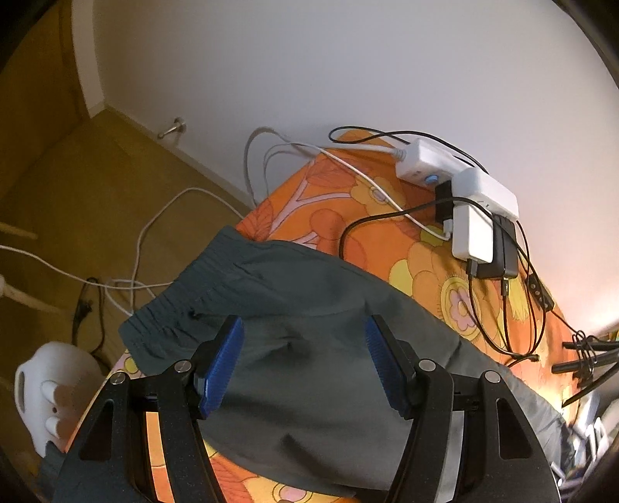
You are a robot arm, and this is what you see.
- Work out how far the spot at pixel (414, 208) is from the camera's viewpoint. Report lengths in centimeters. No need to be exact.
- Roughly 20 centimeters.
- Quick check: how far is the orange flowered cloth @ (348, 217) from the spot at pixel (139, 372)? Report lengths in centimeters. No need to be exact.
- It comes to 20 centimeters.
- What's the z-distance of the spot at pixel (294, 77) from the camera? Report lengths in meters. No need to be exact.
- I'd estimate 0.27 meters.
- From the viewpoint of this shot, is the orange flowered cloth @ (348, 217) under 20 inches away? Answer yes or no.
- Yes.
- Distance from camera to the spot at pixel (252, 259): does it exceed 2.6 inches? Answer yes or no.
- Yes.
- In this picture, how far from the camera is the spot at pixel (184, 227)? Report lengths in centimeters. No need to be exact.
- 52 centimeters.
